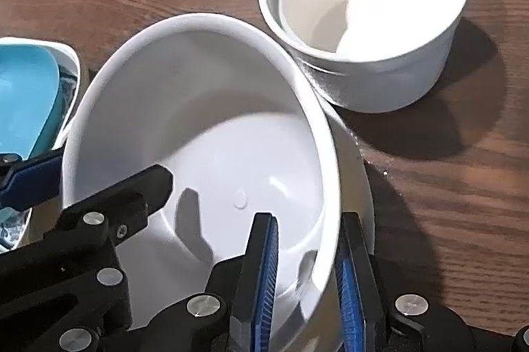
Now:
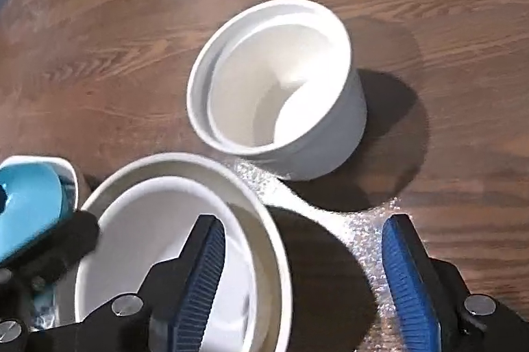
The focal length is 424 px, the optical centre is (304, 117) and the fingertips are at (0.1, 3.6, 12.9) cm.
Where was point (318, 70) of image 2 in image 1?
out of view
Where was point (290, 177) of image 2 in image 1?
[347, 105]
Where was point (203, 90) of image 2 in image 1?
out of view
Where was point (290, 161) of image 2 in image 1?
[365, 82]
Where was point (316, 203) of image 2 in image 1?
[373, 141]
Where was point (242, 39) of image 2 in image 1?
out of view
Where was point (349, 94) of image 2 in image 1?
[456, 20]
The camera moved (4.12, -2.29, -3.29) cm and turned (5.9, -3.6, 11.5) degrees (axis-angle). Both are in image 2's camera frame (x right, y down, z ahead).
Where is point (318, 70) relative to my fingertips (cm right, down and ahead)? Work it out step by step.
Match in image 1: out of view, so can't triangulate
Estimated depth ≈ 22.4 cm
Right of the camera = (x - centre x) · depth / focal length = (318 - 304) · 22.4 / 424 = 0.7 cm
Down from the camera = (y - centre y) · depth / focal length = (70 - 117) · 22.4 / 424 = -2.5 cm
Offset = (right, down, depth) - fingertips = (0.7, -2.5, 22.4) - (0.1, 3.6, 12.9) = (0.6, -6.1, 9.5) cm
Would closing now pinch that exact spot? no
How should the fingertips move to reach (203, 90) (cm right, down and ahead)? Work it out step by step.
Match in image 1: out of view, so can't triangulate
Estimated depth ≈ 21.1 cm
Right of the camera = (x - centre x) · depth / focal length = (203 - 304) · 21.1 / 424 = -5.0 cm
Down from the camera = (y - centre y) · depth / focal length = (90 - 117) · 21.1 / 424 = -1.3 cm
Offset = (right, down, depth) - fingertips = (-5.0, -1.3, 21.1) - (0.1, 3.6, 12.9) = (-5.1, -4.9, 8.2) cm
Would closing now pinch that exact spot? no
